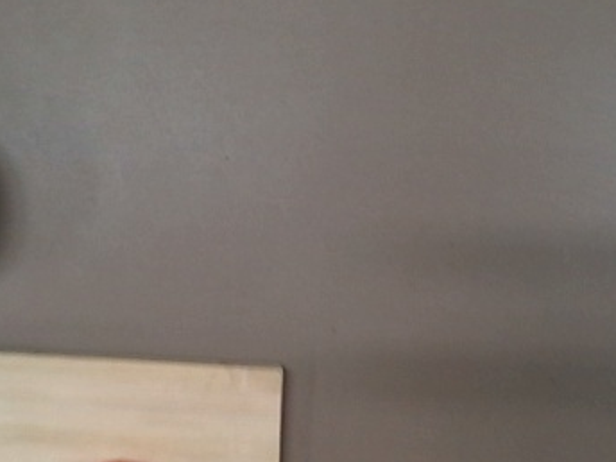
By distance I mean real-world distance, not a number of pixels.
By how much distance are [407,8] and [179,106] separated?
17.1 cm

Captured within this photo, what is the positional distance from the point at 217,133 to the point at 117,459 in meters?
0.253

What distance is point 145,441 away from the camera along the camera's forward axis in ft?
1.665

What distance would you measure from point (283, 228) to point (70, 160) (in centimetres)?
16.1

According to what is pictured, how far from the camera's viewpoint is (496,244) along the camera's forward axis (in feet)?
1.639

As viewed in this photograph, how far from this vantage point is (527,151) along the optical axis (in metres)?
0.494

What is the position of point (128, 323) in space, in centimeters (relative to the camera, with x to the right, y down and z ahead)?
(-13.4, 6.9, 51.3)

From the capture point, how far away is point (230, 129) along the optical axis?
50.1 cm

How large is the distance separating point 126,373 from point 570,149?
35.7 centimetres

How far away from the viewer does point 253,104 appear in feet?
1.638

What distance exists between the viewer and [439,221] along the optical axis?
500mm

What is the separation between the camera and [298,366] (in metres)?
0.511

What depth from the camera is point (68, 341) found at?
51.6cm

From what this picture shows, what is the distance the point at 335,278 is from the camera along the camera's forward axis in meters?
0.506

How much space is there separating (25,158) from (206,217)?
0.451 ft

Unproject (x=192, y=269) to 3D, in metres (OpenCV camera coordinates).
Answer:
(-0.084, 0.029, 0.509)

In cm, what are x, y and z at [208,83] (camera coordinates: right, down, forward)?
(-7.0, -10.3, 50.0)

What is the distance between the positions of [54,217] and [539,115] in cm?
35.4
